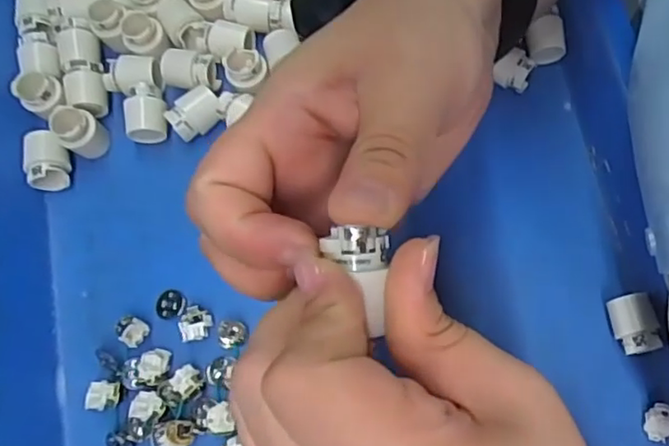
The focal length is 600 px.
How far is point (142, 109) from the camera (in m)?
0.311
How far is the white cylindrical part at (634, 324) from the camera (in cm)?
29.0
